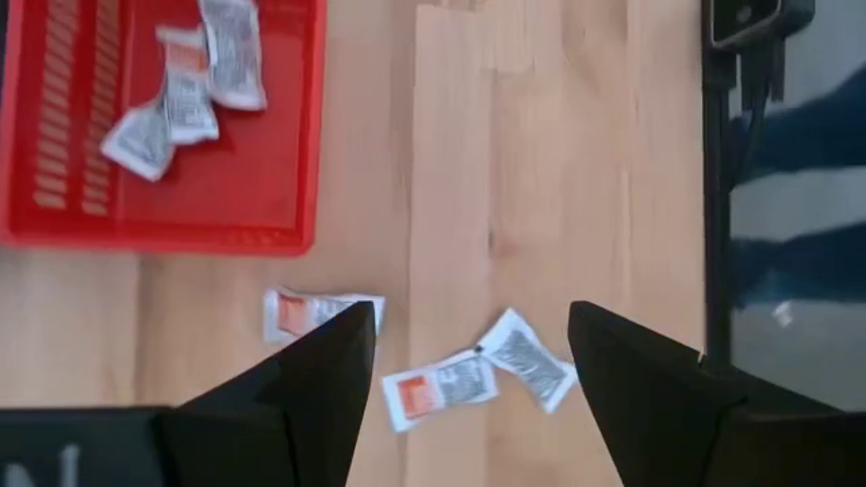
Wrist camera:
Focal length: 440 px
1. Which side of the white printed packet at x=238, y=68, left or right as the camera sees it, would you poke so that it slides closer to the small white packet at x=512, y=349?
left
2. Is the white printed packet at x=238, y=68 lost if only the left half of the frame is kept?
no
